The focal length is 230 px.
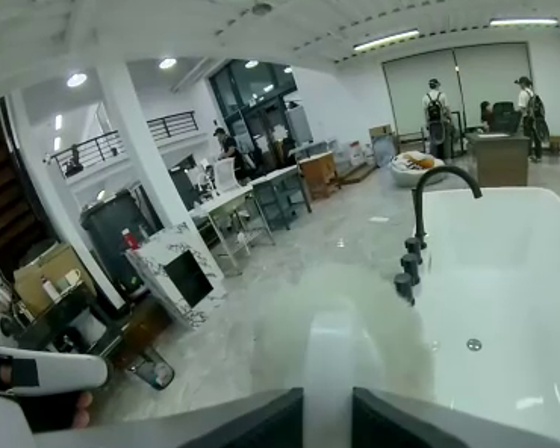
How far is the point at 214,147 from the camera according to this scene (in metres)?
8.414

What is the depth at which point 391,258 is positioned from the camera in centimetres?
167.0

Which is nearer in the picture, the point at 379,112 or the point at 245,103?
the point at 379,112

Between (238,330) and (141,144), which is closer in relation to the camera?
(238,330)

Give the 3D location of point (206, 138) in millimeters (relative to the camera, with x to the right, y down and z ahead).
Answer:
(-2654, -3099, 8410)

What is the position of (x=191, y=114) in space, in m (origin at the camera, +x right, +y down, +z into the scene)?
(-3.212, -3.979, 8.233)

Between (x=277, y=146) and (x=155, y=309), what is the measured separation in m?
5.910

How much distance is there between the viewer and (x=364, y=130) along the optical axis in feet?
18.799

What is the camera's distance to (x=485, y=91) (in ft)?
12.081

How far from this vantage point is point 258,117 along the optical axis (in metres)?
7.288

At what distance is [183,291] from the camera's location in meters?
1.811

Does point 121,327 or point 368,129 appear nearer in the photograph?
point 121,327

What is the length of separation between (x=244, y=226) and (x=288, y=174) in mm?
1009

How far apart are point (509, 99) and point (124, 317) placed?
738.0 cm

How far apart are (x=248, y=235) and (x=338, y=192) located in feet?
7.114

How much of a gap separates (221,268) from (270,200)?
112.4 centimetres

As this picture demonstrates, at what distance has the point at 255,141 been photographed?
7.692 m

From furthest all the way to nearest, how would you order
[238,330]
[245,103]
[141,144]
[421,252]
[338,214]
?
[245,103] > [338,214] > [141,144] > [238,330] > [421,252]

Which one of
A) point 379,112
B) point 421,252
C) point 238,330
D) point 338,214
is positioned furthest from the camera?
point 379,112

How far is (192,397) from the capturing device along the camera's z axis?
1.126 meters

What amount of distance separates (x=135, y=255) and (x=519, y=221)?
2539 millimetres

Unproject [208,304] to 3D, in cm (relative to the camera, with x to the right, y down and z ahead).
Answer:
(-65.2, 68.3, 193.5)

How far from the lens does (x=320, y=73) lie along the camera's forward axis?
224.09 inches
